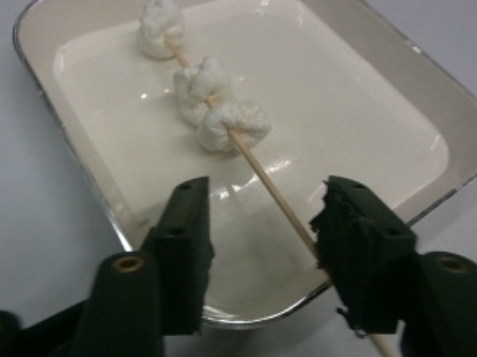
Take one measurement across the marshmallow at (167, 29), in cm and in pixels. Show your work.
Physical size: about 1.7 cm
Edges: (142, 26), (182, 32)
Apparent size = sqrt((182 - 142)^2 + (32 - 26)^2) = 40 px
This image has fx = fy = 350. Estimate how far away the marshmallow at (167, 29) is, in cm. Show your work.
Depth = focal length * physical size / apparent size = 350 * 1.7 / 40 = 14.9 cm
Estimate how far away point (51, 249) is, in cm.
11.0
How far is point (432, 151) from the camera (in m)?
0.15
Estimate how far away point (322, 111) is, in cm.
15.5
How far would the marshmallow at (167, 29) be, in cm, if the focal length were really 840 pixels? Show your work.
Depth = focal length * physical size / apparent size = 840 * 1.7 / 40 = 35.7 cm
